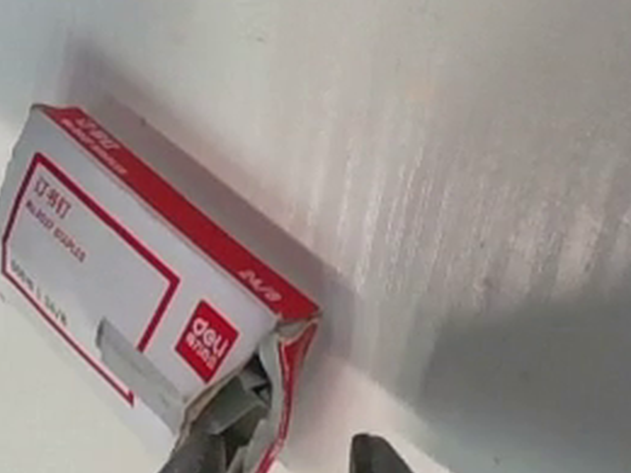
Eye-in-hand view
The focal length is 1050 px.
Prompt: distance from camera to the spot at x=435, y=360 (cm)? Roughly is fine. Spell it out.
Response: Fifteen centimetres.

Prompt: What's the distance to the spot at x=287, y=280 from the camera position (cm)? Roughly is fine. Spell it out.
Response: Seventeen centimetres.

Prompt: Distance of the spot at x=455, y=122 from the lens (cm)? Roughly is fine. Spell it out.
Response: Fourteen centimetres.

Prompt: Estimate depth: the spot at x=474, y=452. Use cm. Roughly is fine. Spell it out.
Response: Fifteen centimetres.

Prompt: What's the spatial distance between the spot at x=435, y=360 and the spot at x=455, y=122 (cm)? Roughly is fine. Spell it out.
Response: Three centimetres.

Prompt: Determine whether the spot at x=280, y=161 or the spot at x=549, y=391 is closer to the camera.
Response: The spot at x=549, y=391.

